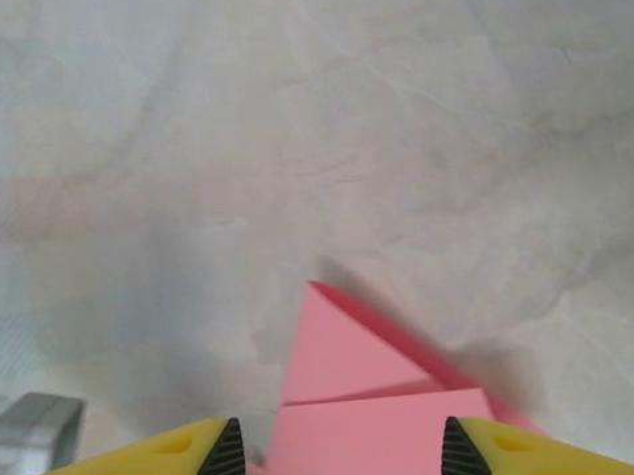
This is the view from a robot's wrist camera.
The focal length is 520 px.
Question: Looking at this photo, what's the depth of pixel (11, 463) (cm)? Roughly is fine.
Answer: 18cm

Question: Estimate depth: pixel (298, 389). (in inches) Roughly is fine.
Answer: 8in

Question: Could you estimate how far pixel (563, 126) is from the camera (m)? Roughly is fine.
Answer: 0.12m

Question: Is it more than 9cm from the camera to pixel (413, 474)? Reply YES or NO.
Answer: YES

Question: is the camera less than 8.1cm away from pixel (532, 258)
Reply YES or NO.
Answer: NO

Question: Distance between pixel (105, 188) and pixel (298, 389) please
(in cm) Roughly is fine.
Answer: 18cm

